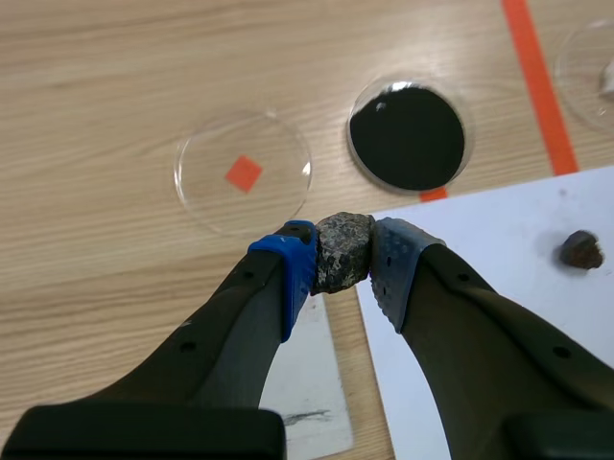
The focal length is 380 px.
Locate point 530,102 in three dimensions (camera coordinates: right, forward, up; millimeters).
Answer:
(160, 272, 99)

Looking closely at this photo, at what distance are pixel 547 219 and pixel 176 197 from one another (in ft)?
0.83

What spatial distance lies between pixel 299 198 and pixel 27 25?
0.22 meters

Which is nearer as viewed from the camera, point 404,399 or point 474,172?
point 404,399

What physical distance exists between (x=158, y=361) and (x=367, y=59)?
25.8 centimetres

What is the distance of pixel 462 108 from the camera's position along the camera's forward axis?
0.27m

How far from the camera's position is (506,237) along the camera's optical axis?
0.26m

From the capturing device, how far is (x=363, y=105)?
0.26 meters

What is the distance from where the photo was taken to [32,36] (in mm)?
257

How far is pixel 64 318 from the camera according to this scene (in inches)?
9.13

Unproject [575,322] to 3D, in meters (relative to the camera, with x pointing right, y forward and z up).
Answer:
(0.177, 0.249, -0.057)

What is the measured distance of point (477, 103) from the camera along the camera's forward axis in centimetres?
27.0

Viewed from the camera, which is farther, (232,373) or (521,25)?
(521,25)

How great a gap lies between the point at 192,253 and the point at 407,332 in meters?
0.16

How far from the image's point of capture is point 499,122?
0.881 feet

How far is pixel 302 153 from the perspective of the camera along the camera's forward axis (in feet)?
0.84

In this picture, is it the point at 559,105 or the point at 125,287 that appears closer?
the point at 125,287

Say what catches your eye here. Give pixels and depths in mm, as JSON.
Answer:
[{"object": "dark speckled mineral", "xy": [344, 251], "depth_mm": 136}, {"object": "white streak plate", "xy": [310, 369], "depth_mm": 223}, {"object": "red square", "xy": [244, 172], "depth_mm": 252}]
